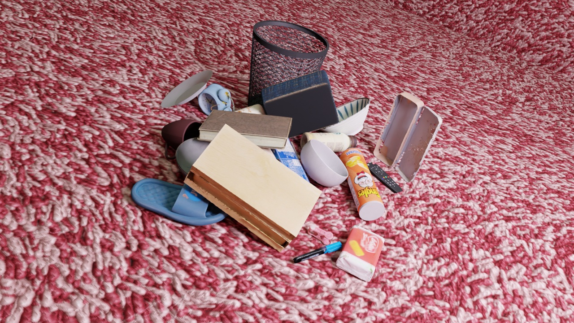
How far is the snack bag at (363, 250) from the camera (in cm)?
87.7
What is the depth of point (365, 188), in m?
1.017
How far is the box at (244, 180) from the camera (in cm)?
84.8
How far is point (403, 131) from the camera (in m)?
1.093
